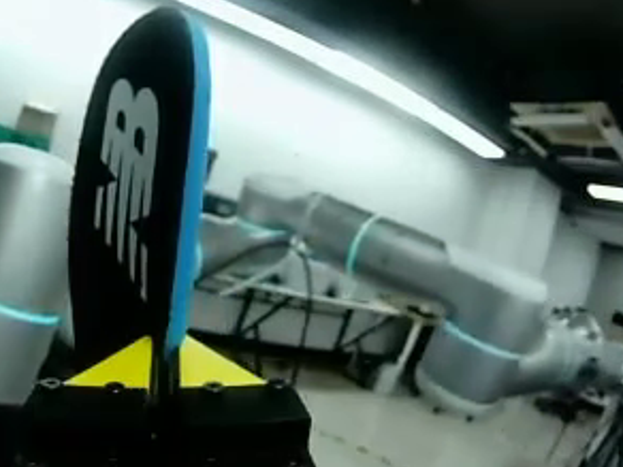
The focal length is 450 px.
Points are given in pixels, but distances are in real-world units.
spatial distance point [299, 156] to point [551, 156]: 263 cm
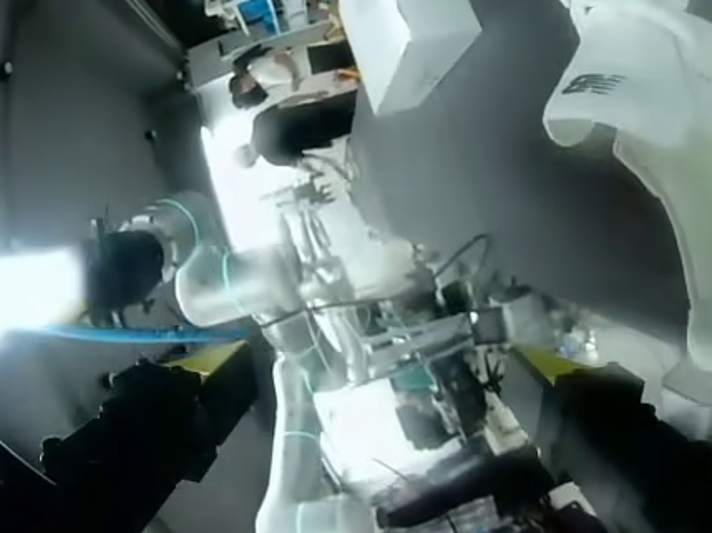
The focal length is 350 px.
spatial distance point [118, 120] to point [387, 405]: 470 cm
